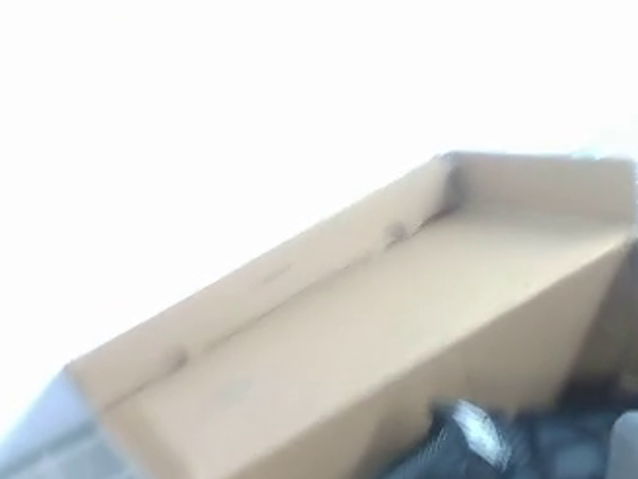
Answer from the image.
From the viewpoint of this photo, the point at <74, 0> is 0.607 metres away.
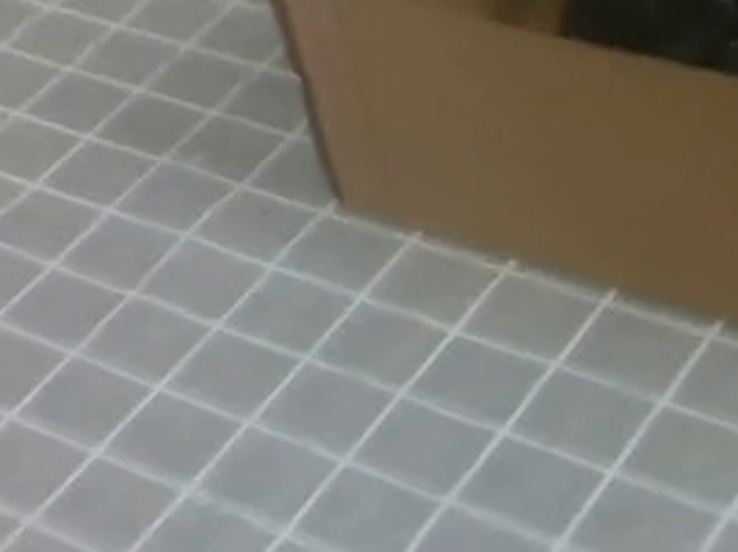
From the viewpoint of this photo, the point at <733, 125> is 0.569 metres away.
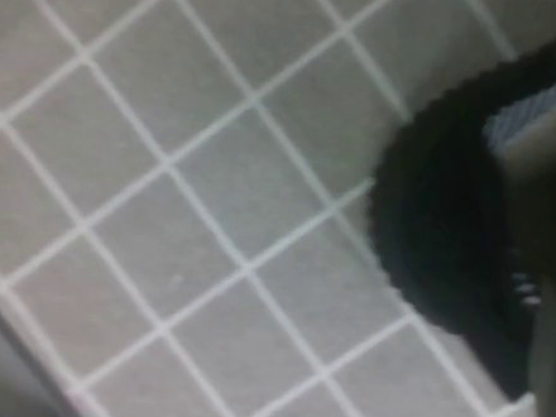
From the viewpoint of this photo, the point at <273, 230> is 0.270 metres away.
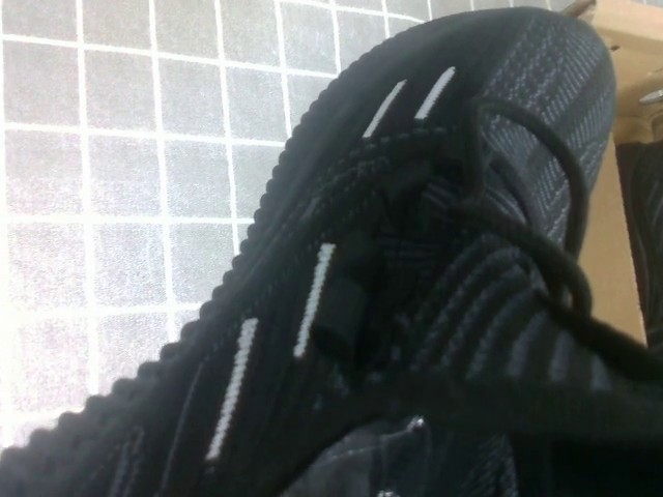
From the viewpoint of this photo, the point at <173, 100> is 0.354 metres away.
